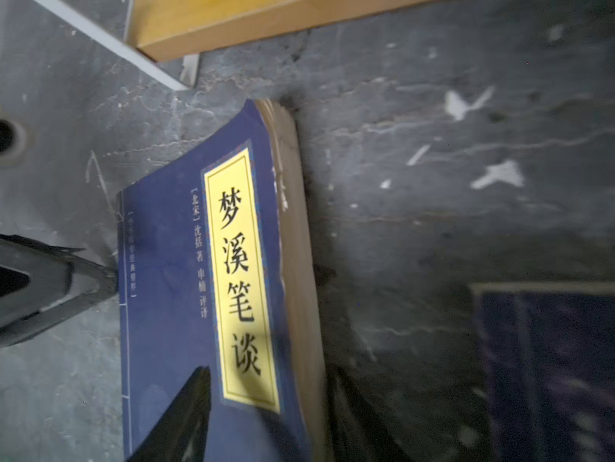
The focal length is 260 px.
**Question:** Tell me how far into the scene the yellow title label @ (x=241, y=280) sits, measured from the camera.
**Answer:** Roughly 9.9 centimetres from the viewpoint.

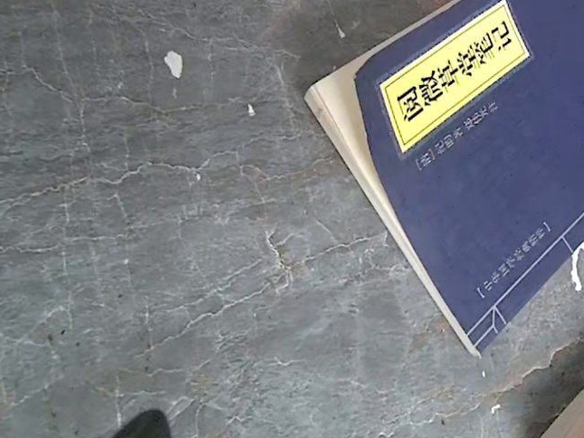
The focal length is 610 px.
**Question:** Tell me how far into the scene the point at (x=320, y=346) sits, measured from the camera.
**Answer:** Roughly 26.2 centimetres from the viewpoint.

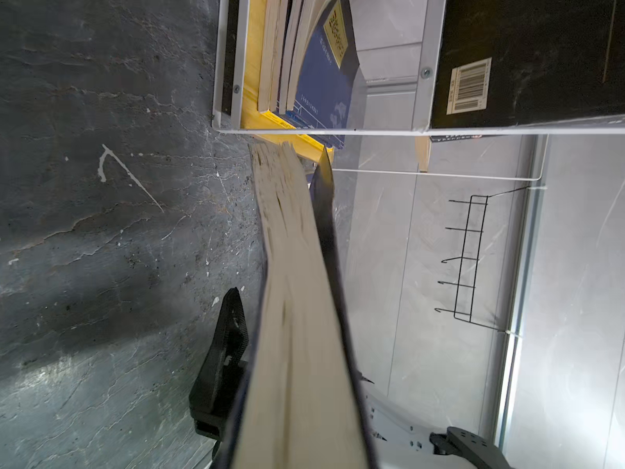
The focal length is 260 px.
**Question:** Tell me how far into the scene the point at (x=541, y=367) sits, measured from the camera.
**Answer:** Roughly 76.5 centimetres from the viewpoint.

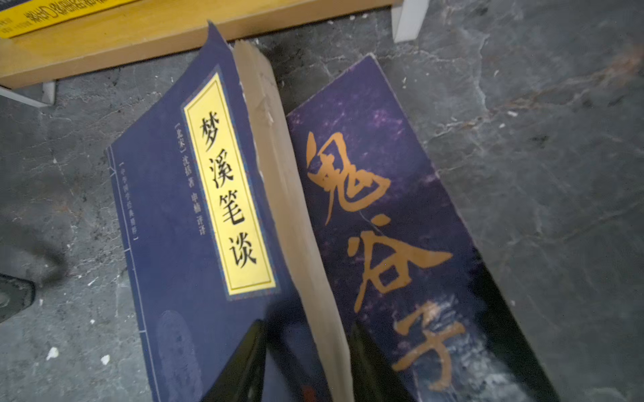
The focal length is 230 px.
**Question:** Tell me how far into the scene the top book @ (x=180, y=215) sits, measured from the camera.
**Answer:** Roughly 12.3 centimetres from the viewpoint.

